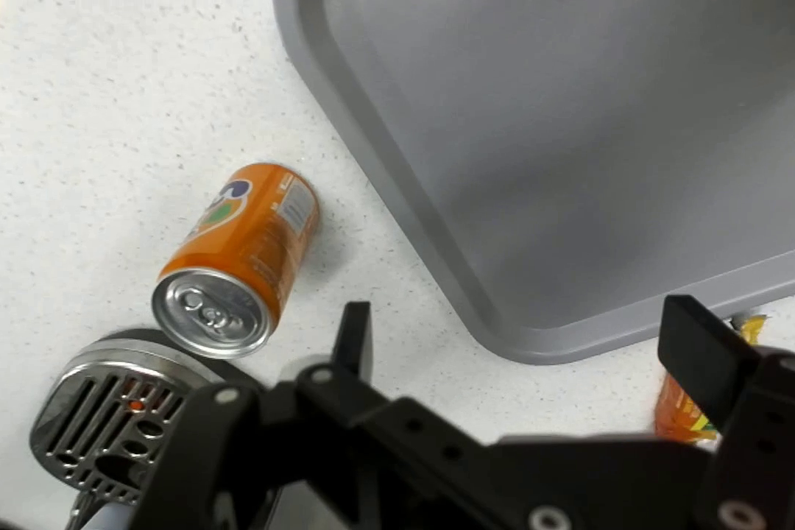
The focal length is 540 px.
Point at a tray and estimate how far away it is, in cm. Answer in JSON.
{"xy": [615, 148], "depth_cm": 29.0}
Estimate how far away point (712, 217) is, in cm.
31.1
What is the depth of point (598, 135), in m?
0.286
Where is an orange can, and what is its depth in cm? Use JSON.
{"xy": [229, 273], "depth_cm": 22.9}
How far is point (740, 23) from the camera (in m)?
0.250
